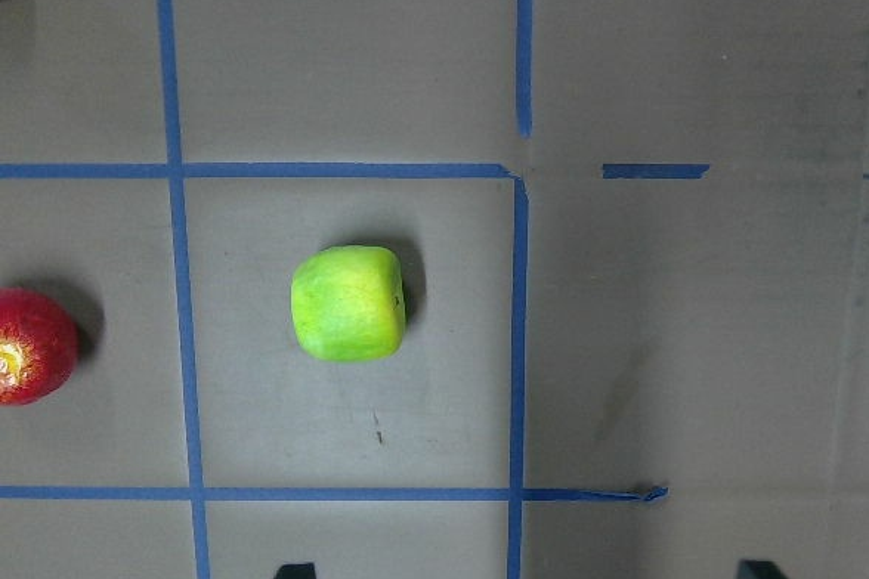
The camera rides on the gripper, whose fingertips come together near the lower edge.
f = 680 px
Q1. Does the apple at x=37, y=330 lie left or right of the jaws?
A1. Left

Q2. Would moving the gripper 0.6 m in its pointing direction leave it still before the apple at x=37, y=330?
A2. No

